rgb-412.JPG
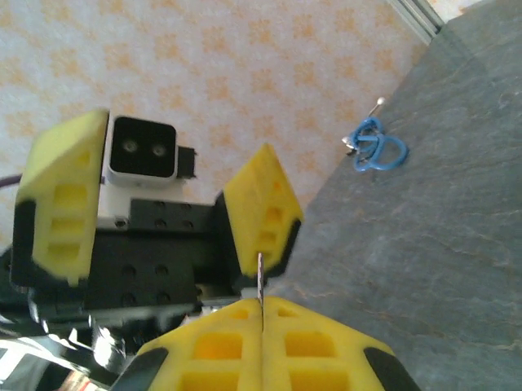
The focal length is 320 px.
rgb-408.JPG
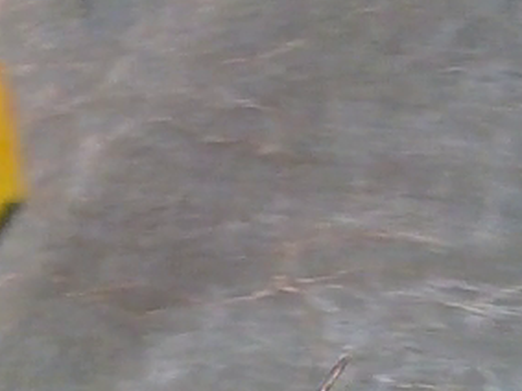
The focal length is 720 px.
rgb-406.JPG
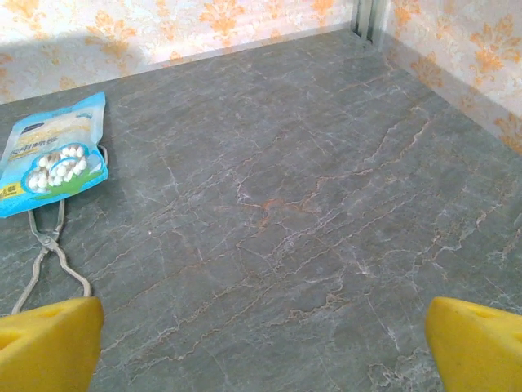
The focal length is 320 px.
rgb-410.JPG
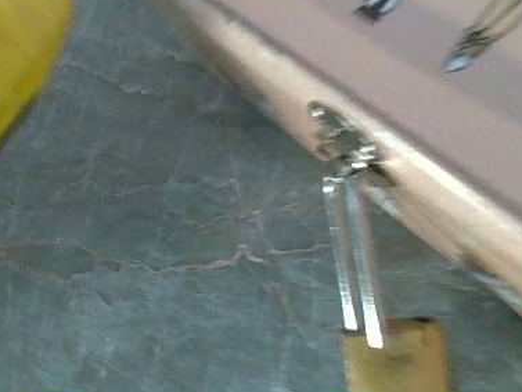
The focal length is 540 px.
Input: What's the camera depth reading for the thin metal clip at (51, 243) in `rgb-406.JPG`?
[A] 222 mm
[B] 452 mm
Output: A
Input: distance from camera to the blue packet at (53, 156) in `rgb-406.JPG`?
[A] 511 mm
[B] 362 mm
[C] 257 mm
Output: C
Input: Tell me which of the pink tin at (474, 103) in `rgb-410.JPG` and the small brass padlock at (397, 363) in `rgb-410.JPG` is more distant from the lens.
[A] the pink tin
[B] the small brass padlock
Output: B
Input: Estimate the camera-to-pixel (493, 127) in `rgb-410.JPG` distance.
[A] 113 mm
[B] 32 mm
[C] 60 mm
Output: A
